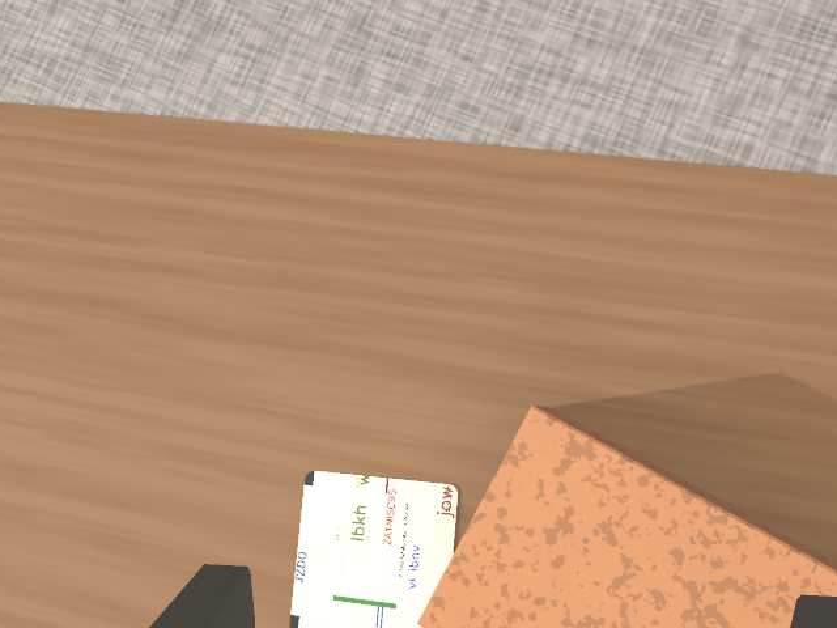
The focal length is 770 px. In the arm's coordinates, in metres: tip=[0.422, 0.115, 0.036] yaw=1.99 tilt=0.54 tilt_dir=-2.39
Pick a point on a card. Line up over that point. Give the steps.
Card: at (370, 550)
Where the gripper would land: (567, 538)
Offset right in the picture ≈ -0.069 m
Offset up in the picture ≈ -0.015 m
Picture right, in the arm's axes = (cos(yaw), sin(yaw)) = (cos(1.99), sin(1.99)) = (-0.407, 0.913)
Picture up, in the arm's axes = (-sin(yaw), cos(yaw)) = (-0.913, -0.407)
Move = offset right × picture right + offset up × picture up = -0.069 × (-0.407, 0.913) + (-0.015) × (-0.913, -0.407) = (0.042, -0.057) m
Target = tip + move = (0.422, 0.115) + (0.042, -0.057) = (0.464, 0.058) m
Distance to move = √(0.042² + (-0.057)²) = 0.071 m
Lined up before moving (within 0.02 m)? 0.071 ≥ 0.02, so no
